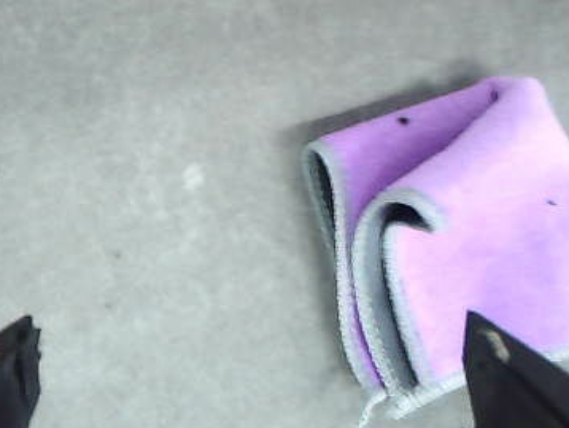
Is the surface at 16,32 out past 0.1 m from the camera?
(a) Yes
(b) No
a
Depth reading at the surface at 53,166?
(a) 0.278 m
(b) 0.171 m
a
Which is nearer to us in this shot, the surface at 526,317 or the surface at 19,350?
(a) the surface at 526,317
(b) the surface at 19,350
b
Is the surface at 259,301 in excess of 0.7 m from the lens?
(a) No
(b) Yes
a
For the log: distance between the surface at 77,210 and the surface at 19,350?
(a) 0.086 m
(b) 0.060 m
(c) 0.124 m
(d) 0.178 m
d
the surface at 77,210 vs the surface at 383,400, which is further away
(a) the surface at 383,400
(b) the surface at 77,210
a
